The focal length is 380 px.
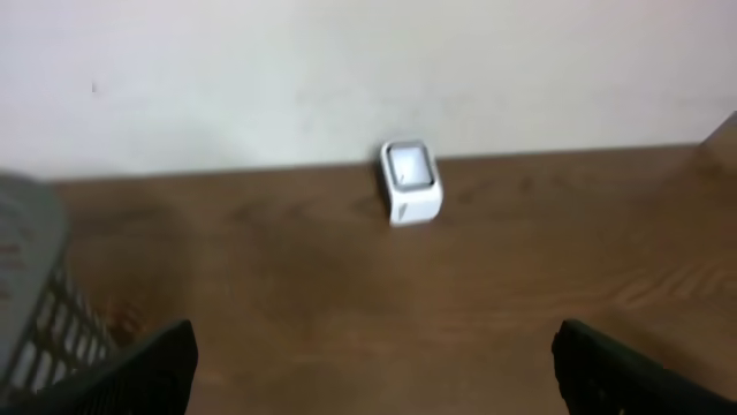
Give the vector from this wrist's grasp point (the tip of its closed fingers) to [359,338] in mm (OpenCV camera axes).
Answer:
(-15, 146, 421)

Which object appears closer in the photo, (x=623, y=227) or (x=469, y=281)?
(x=469, y=281)

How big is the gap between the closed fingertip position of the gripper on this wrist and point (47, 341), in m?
0.280

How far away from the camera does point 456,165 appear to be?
0.766m

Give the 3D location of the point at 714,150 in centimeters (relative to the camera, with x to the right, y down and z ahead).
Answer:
(85.4, -14.4, 92.1)

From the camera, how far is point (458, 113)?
0.666 metres

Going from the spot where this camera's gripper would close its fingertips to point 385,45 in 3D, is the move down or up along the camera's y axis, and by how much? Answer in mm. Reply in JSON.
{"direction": "up", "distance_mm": 269}

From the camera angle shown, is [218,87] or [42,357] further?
[218,87]

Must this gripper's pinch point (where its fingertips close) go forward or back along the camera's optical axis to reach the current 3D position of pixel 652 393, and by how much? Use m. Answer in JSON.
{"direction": "back", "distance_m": 0.033}

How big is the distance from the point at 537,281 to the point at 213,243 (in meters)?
0.523

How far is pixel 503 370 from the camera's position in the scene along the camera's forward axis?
51.5 cm

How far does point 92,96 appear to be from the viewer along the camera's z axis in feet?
1.678

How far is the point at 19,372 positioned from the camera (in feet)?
0.740

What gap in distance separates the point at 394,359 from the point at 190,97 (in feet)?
1.543

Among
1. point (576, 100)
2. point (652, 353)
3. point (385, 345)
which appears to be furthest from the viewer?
point (576, 100)

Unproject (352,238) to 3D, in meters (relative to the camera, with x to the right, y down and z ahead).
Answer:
(-0.030, 0.049, 0.619)

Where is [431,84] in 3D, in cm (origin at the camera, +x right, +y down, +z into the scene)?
(9.8, -20.1, 60.8)

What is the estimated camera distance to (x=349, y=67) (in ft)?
1.821

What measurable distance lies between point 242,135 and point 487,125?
44.2 cm

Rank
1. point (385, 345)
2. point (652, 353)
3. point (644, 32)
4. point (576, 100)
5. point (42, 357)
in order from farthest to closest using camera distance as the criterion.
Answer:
point (576, 100) → point (644, 32) → point (652, 353) → point (385, 345) → point (42, 357)

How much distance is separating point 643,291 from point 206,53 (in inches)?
30.69

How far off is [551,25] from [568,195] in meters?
0.338

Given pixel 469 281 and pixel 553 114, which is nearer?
pixel 469 281

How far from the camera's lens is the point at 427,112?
2.139ft

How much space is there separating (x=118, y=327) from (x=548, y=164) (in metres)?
0.825

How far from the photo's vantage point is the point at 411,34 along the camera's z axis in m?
0.533

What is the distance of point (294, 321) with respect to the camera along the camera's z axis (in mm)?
520
